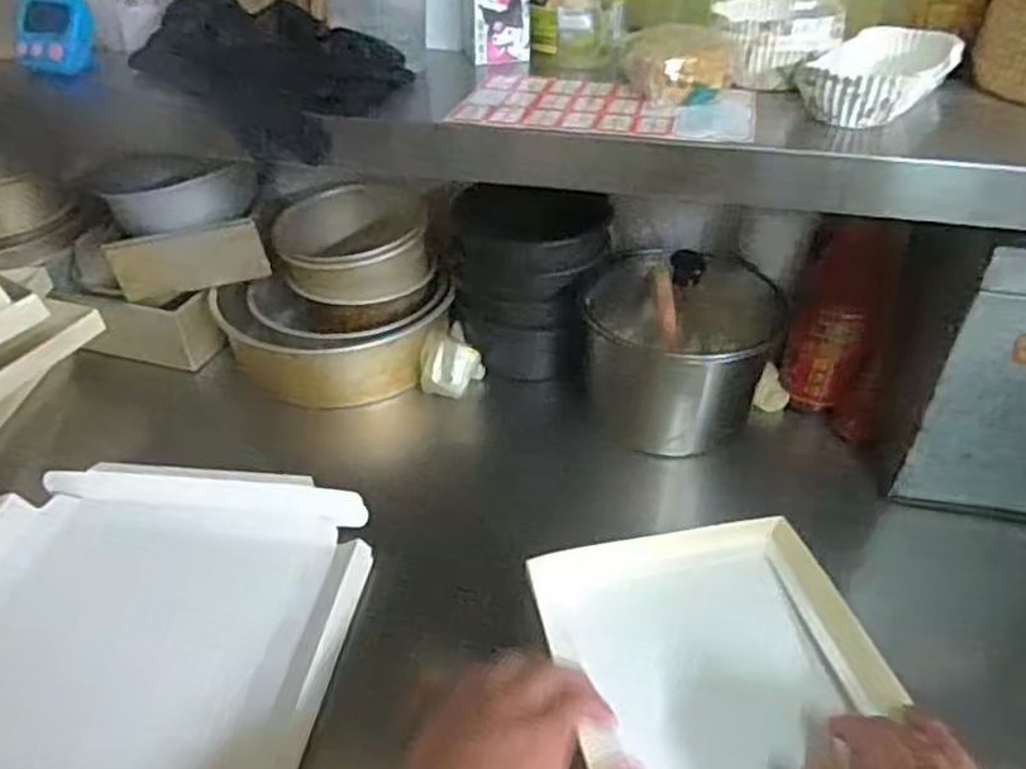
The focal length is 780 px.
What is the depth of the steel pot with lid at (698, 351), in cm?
76.8
